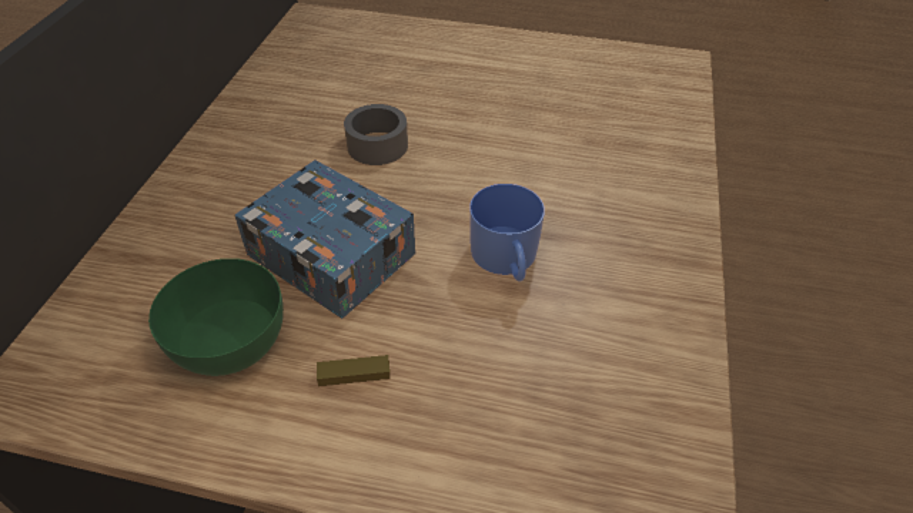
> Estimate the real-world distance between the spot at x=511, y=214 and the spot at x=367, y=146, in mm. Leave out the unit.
260
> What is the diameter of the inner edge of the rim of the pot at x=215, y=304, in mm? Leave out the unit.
148
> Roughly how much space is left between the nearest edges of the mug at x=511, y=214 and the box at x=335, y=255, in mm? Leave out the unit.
74
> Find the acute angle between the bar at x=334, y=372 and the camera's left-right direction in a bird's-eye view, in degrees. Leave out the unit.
7
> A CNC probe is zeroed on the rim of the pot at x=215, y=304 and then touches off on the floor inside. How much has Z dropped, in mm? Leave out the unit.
60
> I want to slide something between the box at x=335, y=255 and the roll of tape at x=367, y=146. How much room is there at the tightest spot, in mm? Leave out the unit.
102
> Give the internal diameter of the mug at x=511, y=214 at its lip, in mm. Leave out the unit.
96
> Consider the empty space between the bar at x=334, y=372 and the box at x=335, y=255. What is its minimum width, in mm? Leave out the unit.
73
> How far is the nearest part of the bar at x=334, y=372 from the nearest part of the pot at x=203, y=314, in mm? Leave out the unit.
57
